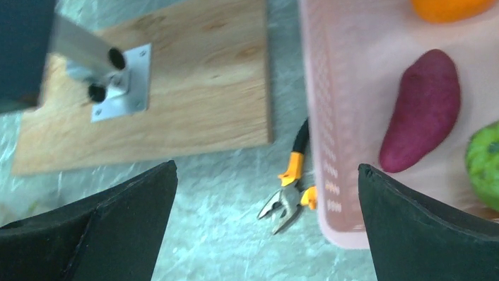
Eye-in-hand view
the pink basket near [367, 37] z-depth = 32.6 centimetres.
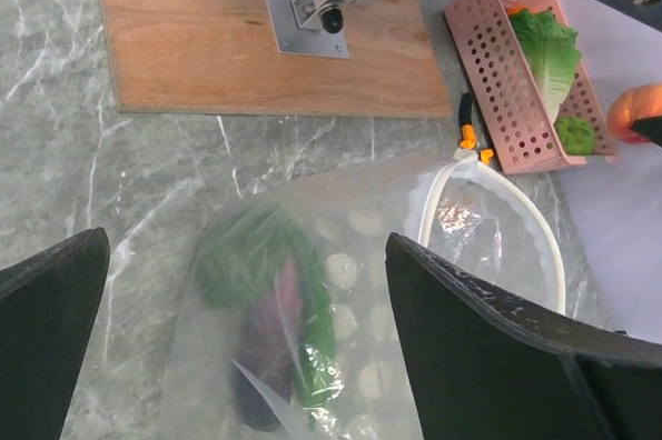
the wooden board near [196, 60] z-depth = 43.3 centimetres.
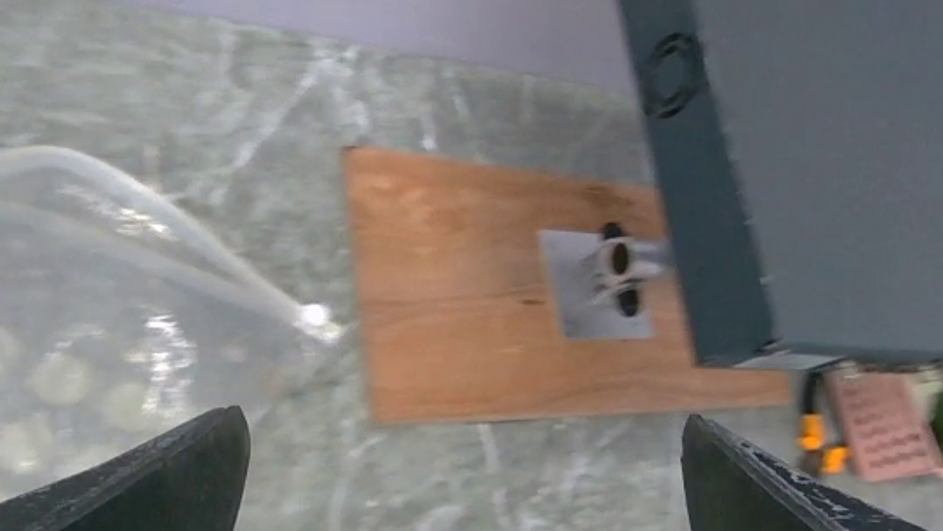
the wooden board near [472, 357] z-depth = 57.7 centimetres.
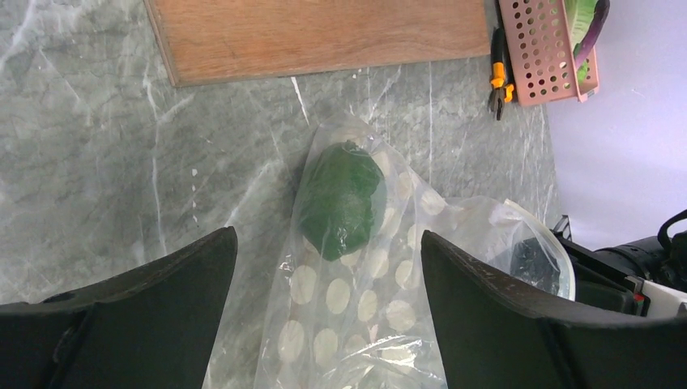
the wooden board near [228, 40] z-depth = 22.5 centimetres.
